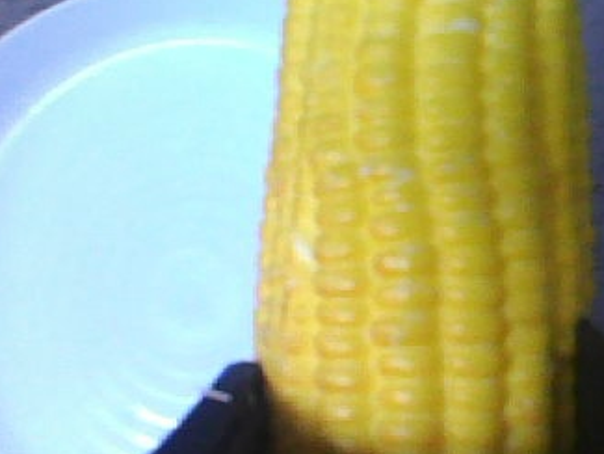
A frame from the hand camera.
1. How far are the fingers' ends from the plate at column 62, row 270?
19.1 centimetres
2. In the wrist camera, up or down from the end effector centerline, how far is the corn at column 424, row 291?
2.3 centimetres up
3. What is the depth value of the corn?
10.2 centimetres
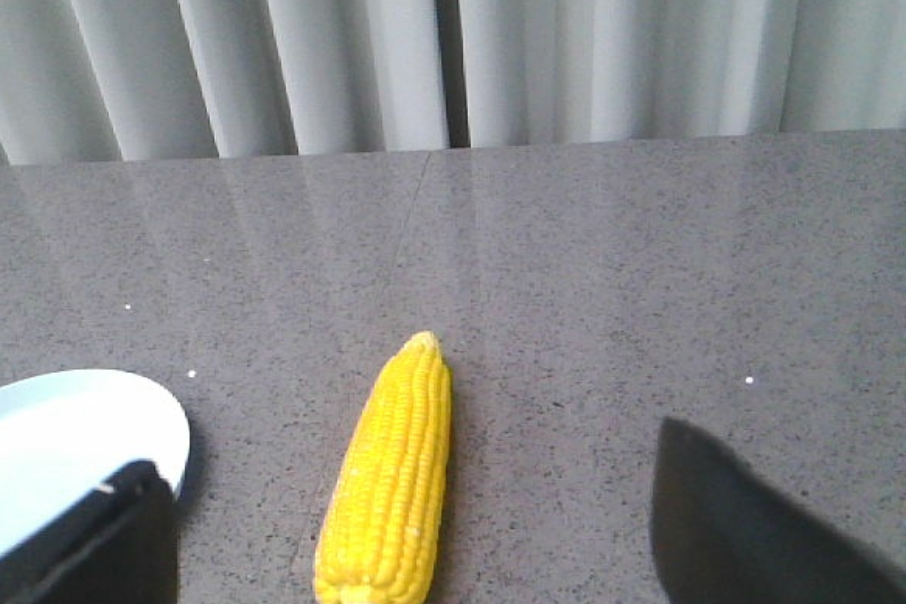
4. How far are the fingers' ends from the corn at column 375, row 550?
20.8 centimetres
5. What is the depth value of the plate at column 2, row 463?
44.2 centimetres
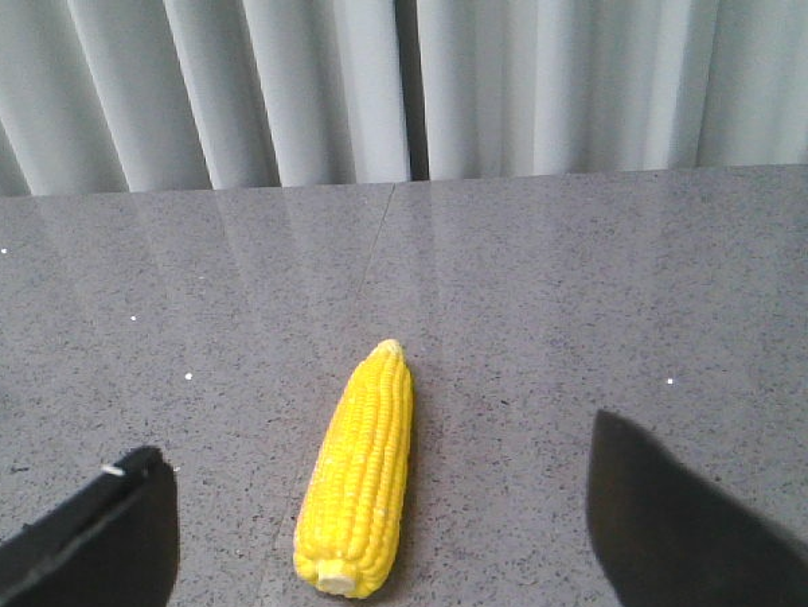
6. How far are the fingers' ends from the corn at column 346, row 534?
20.6 centimetres
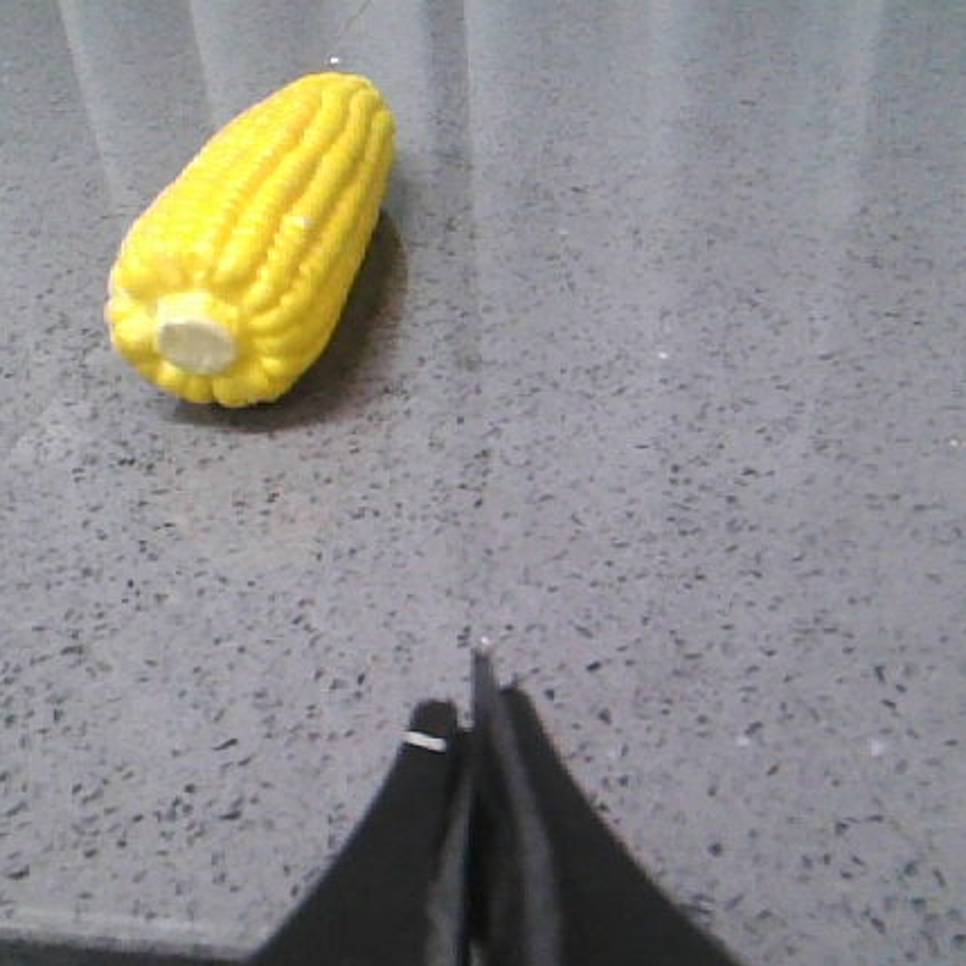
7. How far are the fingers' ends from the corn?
14.9 centimetres
